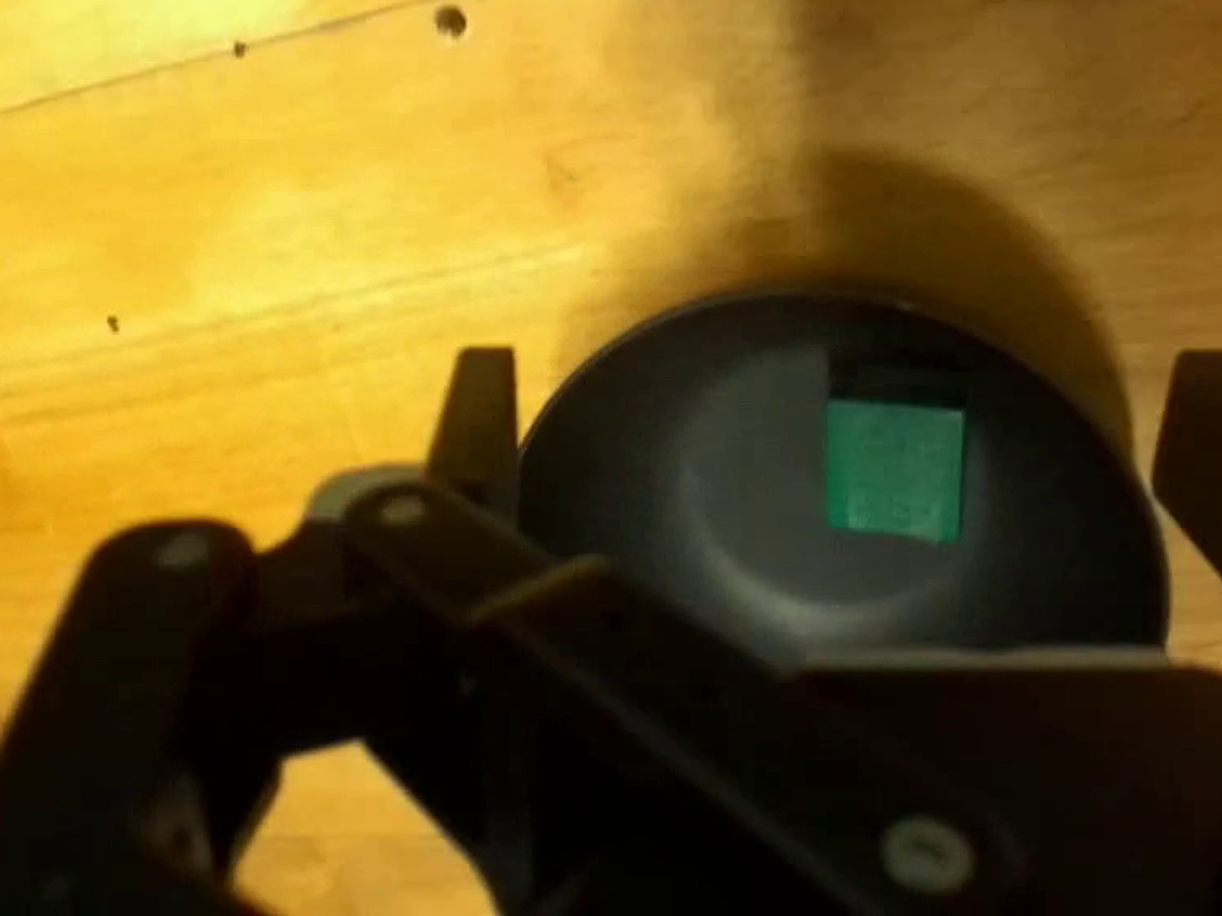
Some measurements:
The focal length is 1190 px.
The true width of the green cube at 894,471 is 4 cm.
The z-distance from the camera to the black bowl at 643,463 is 37 cm.
